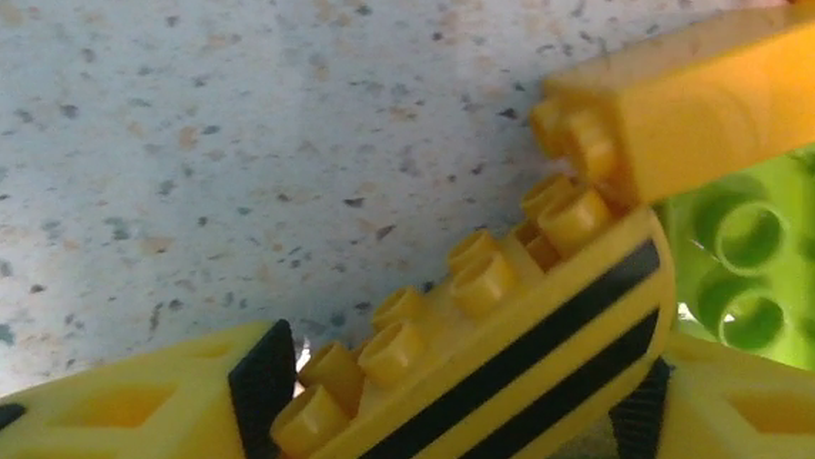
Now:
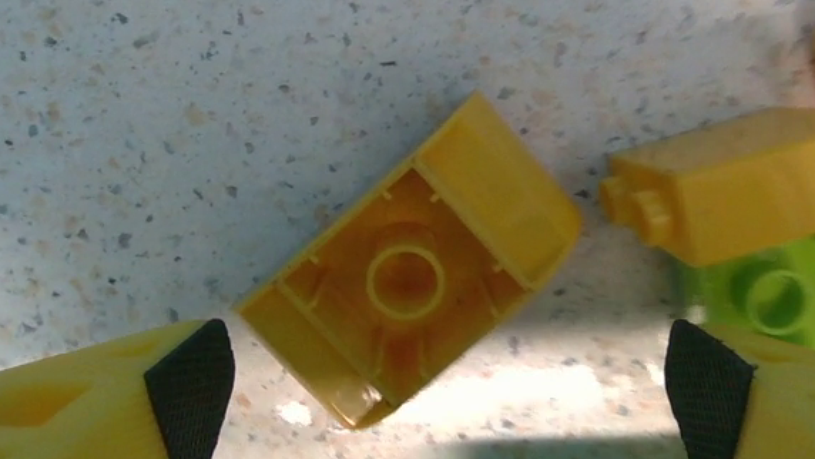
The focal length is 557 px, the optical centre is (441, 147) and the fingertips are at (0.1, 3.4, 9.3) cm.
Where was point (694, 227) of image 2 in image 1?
[638, 154]
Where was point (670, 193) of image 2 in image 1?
[609, 115]
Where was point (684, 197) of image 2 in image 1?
[625, 119]
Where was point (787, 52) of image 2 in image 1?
out of view
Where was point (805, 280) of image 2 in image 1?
[781, 212]
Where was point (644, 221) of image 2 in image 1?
[581, 151]
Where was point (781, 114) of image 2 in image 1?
[740, 17]
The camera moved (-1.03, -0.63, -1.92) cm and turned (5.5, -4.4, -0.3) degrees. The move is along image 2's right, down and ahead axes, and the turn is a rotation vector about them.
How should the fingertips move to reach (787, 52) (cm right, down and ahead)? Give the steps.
Match in image 1: out of view, so can't triangulate
Depth by eye ≈ 11.5 cm
Right of the camera = (x - centre x) × depth / focal length = (787 - 441) × 11.5 / 557 = 7.1 cm
Down from the camera = (y - centre y) × depth / focal length = (52 - 147) × 11.5 / 557 = -2.0 cm
From the fingertips = (right, down, depth) - fingertips = (7.1, -2.0, 11.5) - (0.1, 3.4, 9.3) = (7.0, -5.4, 2.2) cm
Between the fingers? no
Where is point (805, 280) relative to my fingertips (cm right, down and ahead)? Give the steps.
Match in image 1: (781, 212)
Lens distortion: too large to triangulate
Depth by eye ≈ 11.0 cm
Right of the camera = (x - centre x) × depth / focal length = (805 - 441) × 11.0 / 557 = 7.2 cm
Down from the camera = (y - centre y) × depth / focal length = (280 - 147) × 11.0 / 557 = 2.6 cm
From the fingertips = (right, down, depth) - fingertips = (7.2, 2.6, 11.0) - (0.1, 3.4, 9.3) = (7.1, -0.8, 1.7) cm
Between the fingers? no
